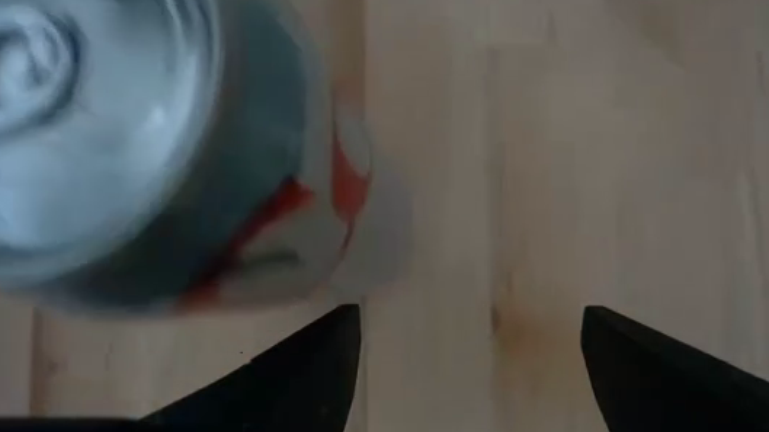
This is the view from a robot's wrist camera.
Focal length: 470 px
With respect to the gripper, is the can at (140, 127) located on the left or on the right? Left
